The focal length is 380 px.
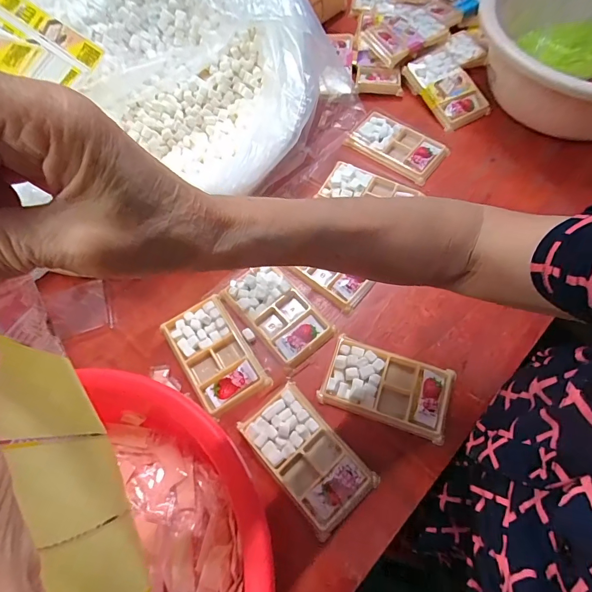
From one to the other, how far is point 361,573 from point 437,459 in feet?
0.419

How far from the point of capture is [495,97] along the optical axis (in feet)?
1.968

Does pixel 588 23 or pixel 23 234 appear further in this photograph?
pixel 588 23

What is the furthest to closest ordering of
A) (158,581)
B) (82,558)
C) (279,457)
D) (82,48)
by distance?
1. (82,48)
2. (279,457)
3. (158,581)
4. (82,558)

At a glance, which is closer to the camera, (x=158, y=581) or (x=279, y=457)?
(x=158, y=581)

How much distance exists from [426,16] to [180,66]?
1.325 ft

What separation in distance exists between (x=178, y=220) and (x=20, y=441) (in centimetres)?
10.1

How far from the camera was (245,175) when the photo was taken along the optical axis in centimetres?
46.6

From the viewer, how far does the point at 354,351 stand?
43.2 cm

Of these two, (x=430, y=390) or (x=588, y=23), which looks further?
(x=588, y=23)

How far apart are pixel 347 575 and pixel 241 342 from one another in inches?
9.92

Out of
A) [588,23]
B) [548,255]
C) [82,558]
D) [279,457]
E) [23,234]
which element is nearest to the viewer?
[23,234]

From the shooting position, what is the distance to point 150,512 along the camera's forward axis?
1.088 feet

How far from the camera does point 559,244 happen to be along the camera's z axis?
0.760ft

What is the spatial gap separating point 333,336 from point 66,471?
32.0 centimetres

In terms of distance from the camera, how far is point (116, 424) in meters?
0.377

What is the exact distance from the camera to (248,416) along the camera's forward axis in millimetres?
416

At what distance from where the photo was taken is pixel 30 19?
1.604 ft

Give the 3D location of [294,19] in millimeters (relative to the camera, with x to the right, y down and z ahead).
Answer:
(-2, -372, 516)

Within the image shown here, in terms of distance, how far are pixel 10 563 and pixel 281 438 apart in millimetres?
313

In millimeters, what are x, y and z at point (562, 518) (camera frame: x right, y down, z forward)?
(140, 117, 201)

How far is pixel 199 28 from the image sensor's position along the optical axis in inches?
22.79

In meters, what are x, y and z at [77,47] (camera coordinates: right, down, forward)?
(-0.262, -0.297, 0.459)
